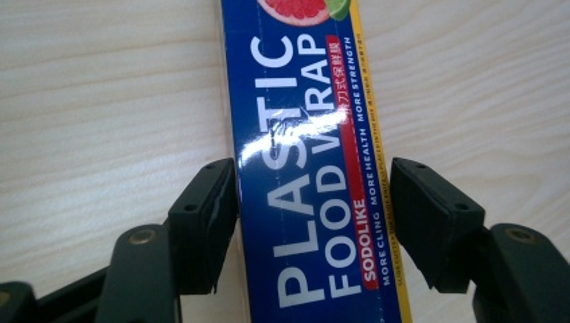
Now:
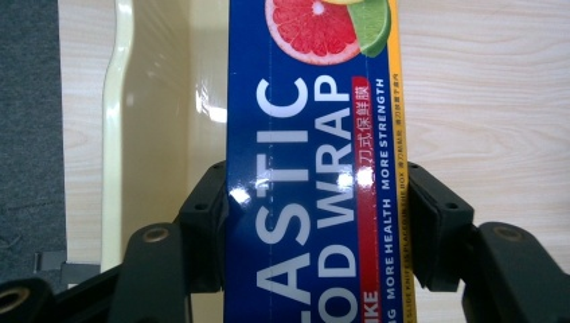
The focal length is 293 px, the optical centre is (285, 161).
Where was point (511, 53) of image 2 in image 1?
hidden
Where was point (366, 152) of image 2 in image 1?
moved
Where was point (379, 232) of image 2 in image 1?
moved
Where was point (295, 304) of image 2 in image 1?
moved
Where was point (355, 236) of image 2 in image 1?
moved
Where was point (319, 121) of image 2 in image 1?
moved
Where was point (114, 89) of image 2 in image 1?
out of view
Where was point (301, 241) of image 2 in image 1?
moved
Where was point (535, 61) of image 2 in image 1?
[406, 41]
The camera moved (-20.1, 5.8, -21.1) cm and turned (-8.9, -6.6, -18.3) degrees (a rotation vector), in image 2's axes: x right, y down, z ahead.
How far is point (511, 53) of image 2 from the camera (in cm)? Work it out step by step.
Match in image 1: hidden, so can't triangulate
Estimated depth ~ 36.0 cm
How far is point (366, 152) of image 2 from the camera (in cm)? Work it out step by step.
Match in image 1: it moved, so can't triangulate
Estimated depth ~ 8.7 cm
